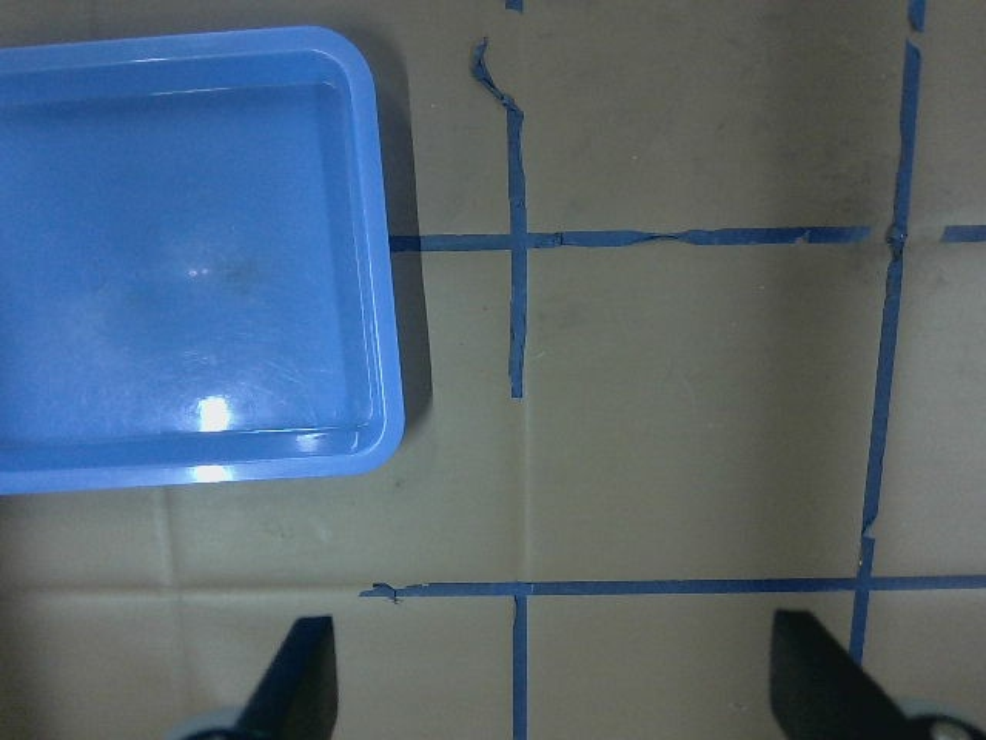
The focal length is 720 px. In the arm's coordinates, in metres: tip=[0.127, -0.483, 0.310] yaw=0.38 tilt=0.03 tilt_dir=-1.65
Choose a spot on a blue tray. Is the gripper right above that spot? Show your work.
Blue tray: pixel (196, 293)
Where the gripper would land: (522, 390)
Gap right in the image ≈ -0.210 m
Gap up in the image ≈ 0.068 m
Image right, in the arm's axes = (cos(yaw), sin(yaw)) = (cos(0.38), sin(0.38)) = (0.929, 0.371)
Image up, in the arm's axes = (-sin(yaw), cos(yaw)) = (-0.371, 0.929)
Move = gap right × image right + gap up × image up = -0.210 × (0.929, 0.371) + 0.068 × (-0.371, 0.929) = (-0.220, -0.015) m
Target = tip + move = (0.127, -0.483) + (-0.220, -0.015) = (-0.093, -0.498) m
Length of the move = √((-0.220)² + (-0.015)²) = 0.221 m
Lined up (within 0.02 m)? 0.221 ≥ 0.02, so no
